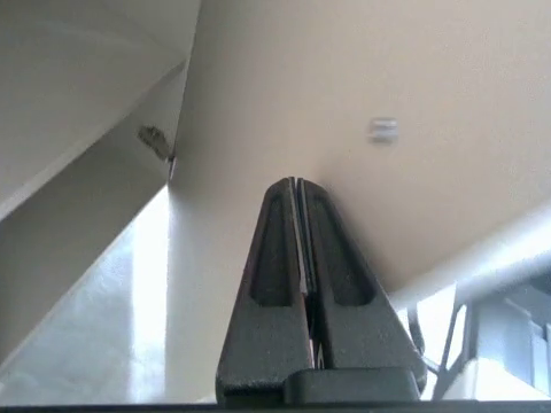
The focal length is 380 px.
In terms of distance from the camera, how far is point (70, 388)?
0.589 meters

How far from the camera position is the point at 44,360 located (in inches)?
23.13

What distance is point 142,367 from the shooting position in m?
0.651

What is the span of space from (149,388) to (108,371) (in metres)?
0.076

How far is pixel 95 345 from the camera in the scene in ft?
2.072

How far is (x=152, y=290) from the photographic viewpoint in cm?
71.6

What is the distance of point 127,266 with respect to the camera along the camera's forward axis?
71.2 centimetres

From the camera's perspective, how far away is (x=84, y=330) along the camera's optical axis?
24.95 inches

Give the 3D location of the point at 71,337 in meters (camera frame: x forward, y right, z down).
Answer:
(0.619, -0.343, 0.221)

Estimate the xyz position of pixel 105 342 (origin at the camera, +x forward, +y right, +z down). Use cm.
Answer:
(64.1, -29.6, 23.6)

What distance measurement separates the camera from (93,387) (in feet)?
1.981

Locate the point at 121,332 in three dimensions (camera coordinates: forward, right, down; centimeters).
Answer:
(66.0, -27.5, 22.4)

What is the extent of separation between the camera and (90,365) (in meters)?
0.615
